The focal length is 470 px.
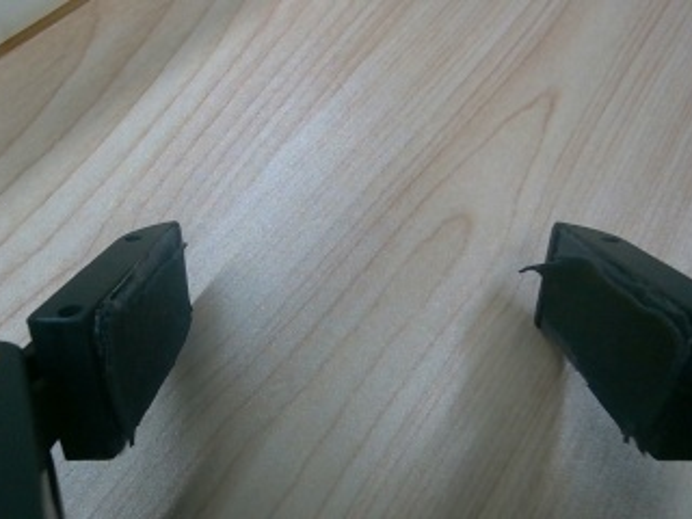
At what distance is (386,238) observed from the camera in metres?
0.11

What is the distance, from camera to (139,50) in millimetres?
134

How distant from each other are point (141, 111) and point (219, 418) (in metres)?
0.08

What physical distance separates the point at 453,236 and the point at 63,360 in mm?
84

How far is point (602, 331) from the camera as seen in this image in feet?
0.25

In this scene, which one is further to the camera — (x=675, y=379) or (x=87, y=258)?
(x=87, y=258)

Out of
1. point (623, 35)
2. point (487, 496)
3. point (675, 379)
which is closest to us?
point (675, 379)

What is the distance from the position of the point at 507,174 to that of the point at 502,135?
1.3 centimetres

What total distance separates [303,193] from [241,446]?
0.194 ft

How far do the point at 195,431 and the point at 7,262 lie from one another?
0.198 feet

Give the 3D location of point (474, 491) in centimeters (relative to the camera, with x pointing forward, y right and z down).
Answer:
(8.9, 2.4, 4.4)

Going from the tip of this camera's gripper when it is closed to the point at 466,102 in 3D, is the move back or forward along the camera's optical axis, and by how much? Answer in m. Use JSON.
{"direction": "forward", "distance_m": 0.018}

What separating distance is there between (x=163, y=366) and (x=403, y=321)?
0.05 meters

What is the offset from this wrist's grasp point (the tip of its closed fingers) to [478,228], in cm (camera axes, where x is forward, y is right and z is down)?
(0.2, 2.6, -1.0)

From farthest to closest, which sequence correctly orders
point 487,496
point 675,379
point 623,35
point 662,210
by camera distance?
point 623,35 > point 662,210 > point 487,496 > point 675,379

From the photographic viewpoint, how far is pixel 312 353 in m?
0.10

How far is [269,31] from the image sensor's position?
0.457ft

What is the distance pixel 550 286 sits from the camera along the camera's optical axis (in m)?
0.09

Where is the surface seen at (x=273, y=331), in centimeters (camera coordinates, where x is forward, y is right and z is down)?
(10.1, -1.6, 1.6)

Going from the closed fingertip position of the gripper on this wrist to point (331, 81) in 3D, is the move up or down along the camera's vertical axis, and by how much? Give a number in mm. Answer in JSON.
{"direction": "up", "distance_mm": 52}

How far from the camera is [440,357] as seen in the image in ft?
0.33

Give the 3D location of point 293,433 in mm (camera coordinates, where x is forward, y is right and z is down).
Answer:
(92, -11, 34)

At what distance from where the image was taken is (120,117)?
12.4cm

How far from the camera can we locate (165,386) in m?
0.10

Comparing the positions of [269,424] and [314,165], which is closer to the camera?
[269,424]

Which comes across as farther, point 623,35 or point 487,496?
point 623,35

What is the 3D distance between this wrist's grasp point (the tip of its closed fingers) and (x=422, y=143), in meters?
0.04
